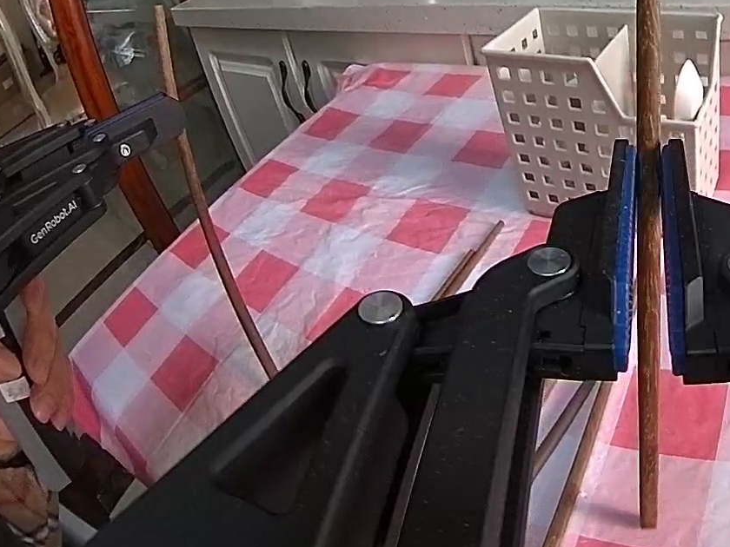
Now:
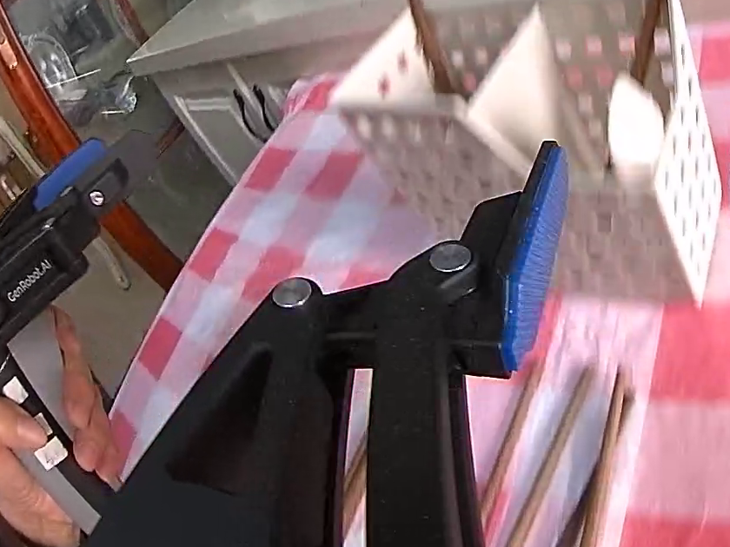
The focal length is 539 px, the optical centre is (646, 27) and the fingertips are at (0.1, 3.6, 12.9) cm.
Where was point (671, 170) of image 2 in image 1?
[699, 149]
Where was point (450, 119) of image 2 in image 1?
[579, 68]
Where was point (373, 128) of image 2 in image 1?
[510, 74]
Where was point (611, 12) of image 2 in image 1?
[674, 34]
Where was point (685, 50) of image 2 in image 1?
[716, 66]
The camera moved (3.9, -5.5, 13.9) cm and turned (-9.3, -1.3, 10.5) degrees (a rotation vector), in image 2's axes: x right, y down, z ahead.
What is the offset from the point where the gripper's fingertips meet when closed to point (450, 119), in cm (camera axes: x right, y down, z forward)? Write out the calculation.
Match in image 1: (579, 68)
Lens distortion: too large to triangulate
Depth ≈ 19.0 cm
Right of the camera ≈ -7.3 cm
Down from the camera ≈ 3.4 cm
Offset = (right, down, depth) − fingertips = (-7.3, 3.4, 19.0) − (0.1, 3.6, 12.9) = (-7.4, -0.2, 6.1) cm
If I closed now, would that point be between the fingertips? no
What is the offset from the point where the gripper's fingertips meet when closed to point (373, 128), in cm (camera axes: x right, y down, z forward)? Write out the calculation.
Match in image 1: (510, 74)
Lens distortion: too large to triangulate
Depth ≈ 21.3 cm
Right of the camera ≈ -12.1 cm
Down from the camera ≈ 4.5 cm
Offset = (right, down, depth) − fingertips = (-12.1, 4.5, 21.3) − (0.1, 3.6, 12.9) = (-12.2, 0.9, 8.4) cm
If I closed now, would that point be between the fingertips? no
